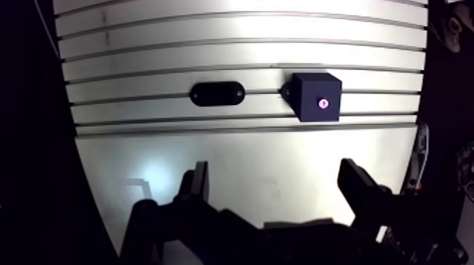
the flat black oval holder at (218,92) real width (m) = 0.045
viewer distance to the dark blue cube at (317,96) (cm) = 44.2
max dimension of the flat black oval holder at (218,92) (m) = 0.106
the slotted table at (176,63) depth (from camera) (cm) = 49.3
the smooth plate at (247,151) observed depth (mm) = 561
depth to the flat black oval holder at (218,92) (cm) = 50.1
